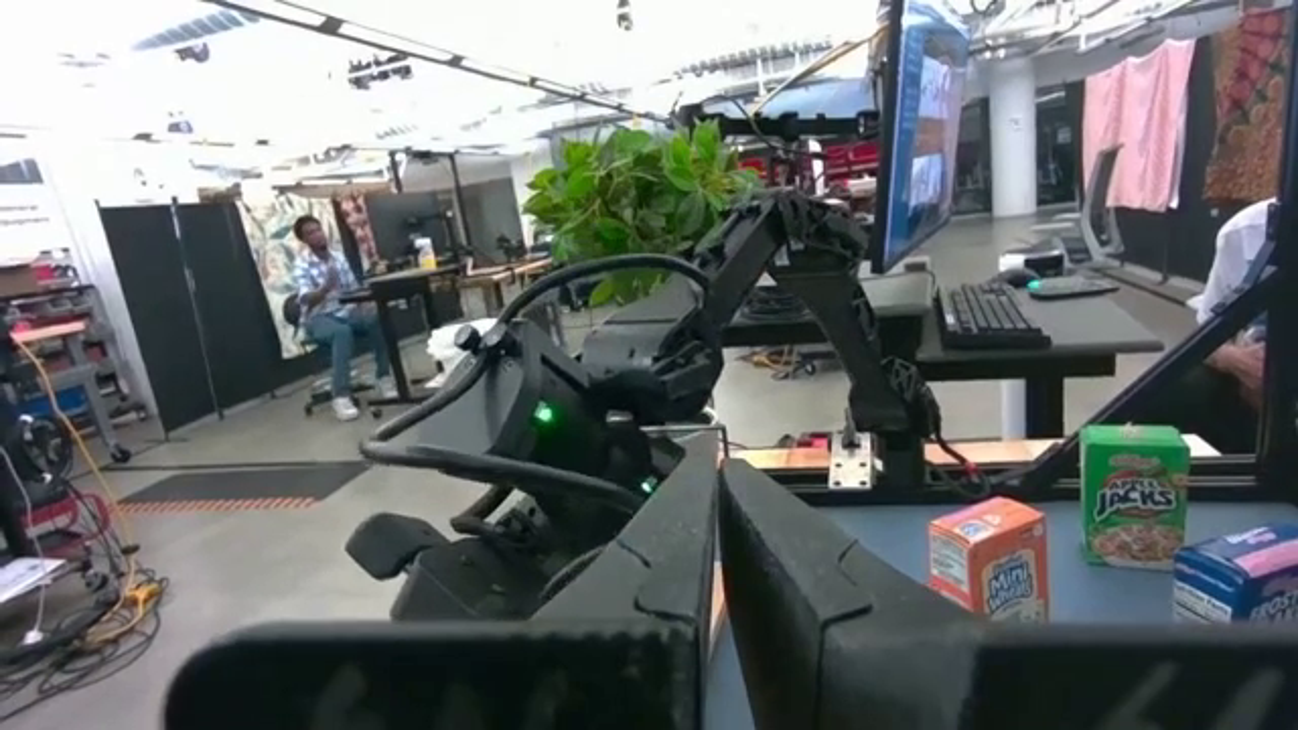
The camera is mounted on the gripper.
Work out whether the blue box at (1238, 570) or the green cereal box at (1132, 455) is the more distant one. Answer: the green cereal box
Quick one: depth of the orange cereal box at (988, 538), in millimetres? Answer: roughly 450 millimetres
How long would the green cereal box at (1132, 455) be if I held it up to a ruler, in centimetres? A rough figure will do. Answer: roughly 13 centimetres
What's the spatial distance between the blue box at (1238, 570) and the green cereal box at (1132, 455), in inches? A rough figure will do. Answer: roughly 8 inches
